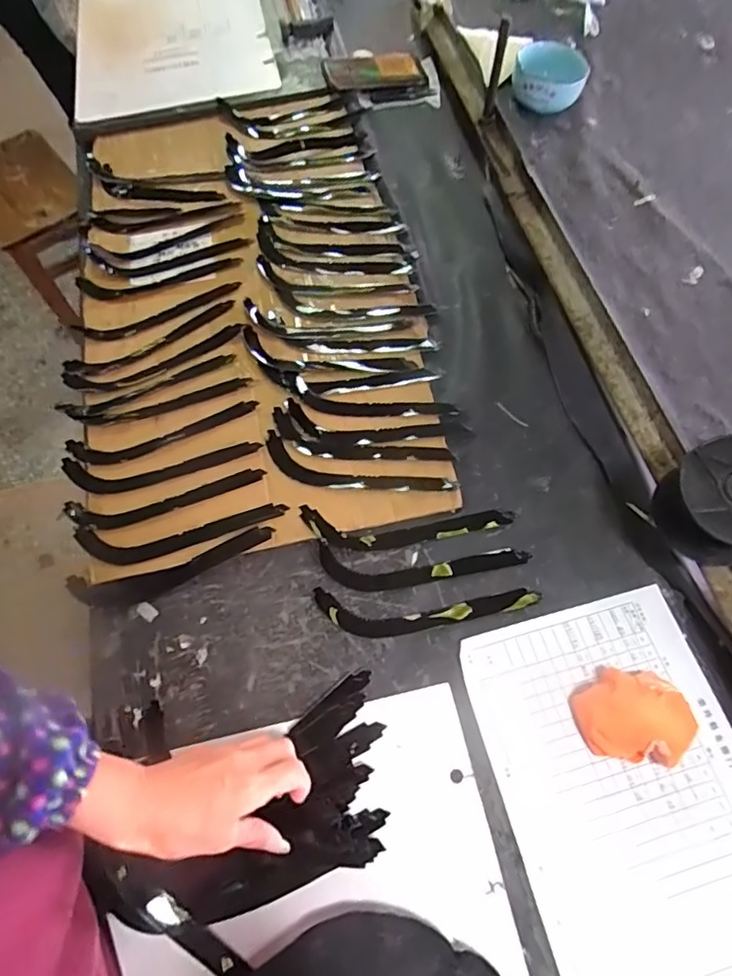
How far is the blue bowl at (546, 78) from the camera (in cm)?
81.2
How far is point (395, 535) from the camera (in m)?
0.55
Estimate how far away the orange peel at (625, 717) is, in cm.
45.7
